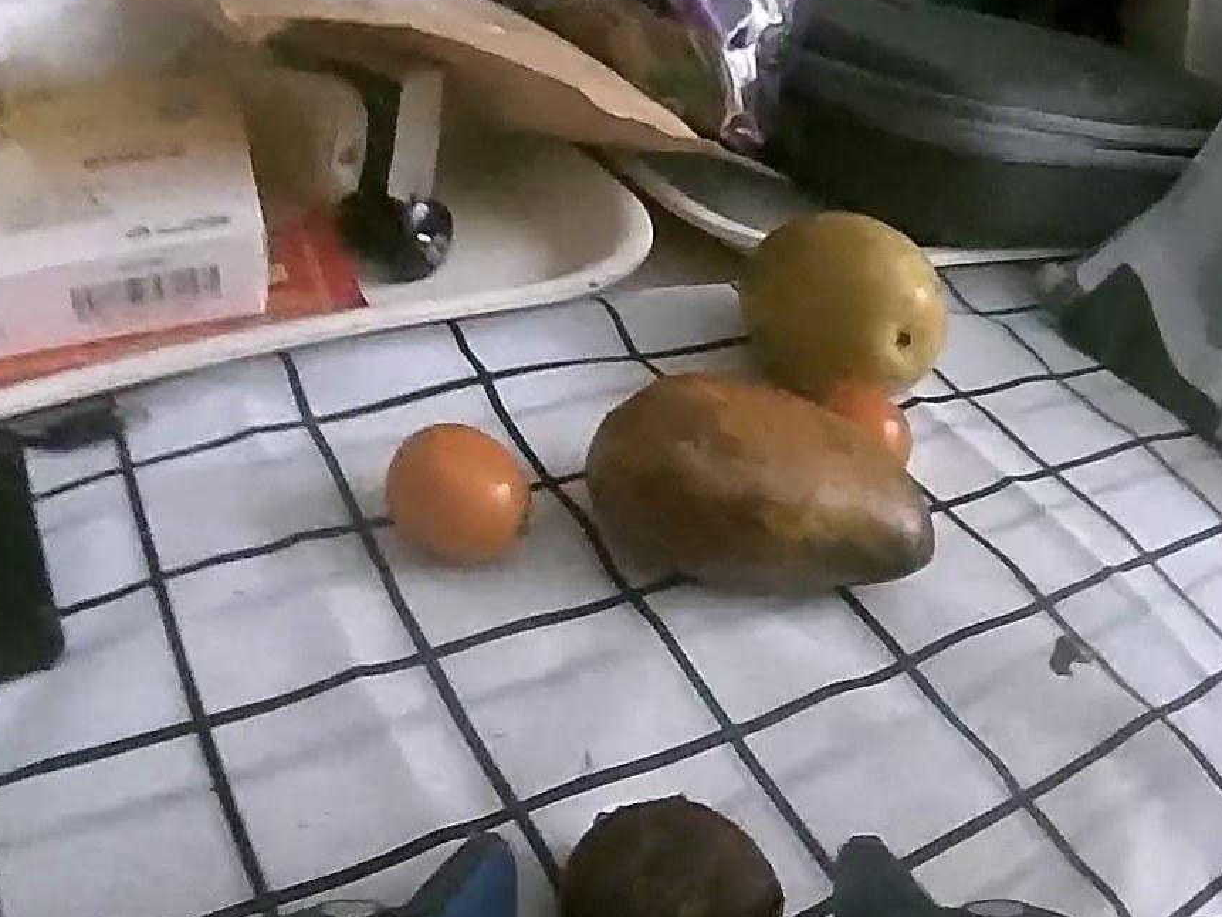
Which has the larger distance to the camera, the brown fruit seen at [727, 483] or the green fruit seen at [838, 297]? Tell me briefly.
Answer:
Looks like the green fruit.
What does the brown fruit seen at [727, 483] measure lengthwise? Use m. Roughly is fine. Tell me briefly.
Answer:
0.08 meters or so.
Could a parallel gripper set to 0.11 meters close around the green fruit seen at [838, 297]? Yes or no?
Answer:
Yes
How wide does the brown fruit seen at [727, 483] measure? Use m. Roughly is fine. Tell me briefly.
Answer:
roughly 0.04 meters
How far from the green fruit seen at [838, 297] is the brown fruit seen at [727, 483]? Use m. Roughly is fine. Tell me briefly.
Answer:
Just about 0.08 meters.
